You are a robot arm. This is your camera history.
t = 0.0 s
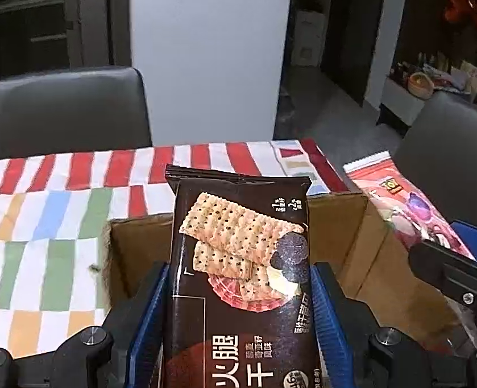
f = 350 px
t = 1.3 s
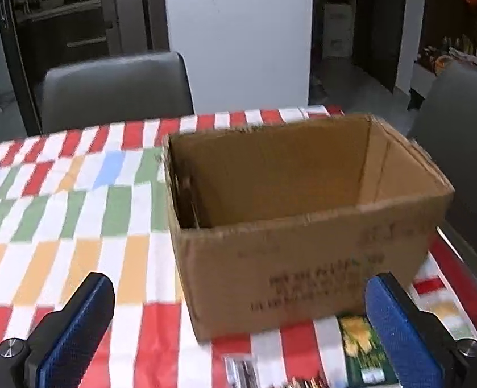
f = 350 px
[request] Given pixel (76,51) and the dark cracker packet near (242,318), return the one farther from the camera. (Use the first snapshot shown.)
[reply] Pixel (76,51) sits farther back.
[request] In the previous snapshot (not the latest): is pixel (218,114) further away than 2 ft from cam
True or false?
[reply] true
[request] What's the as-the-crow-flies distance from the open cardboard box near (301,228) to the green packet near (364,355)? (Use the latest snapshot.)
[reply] About 0.5 ft apart.
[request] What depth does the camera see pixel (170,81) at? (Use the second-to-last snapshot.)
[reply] About 4.3 ft from the camera.
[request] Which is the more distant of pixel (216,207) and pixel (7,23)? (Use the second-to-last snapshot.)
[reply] That's pixel (7,23).
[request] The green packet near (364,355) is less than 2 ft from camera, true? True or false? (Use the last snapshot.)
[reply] true
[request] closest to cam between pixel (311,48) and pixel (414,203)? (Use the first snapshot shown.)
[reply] Pretty sure it's pixel (414,203).
